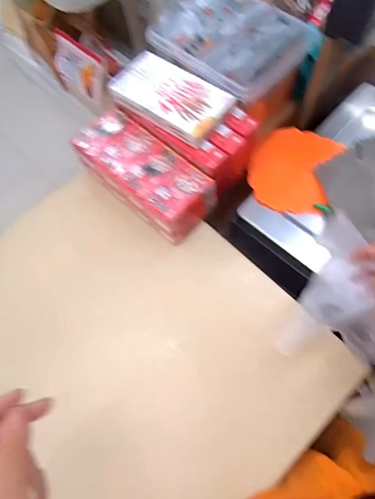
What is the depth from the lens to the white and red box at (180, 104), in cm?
51.2
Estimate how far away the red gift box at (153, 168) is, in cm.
53.9
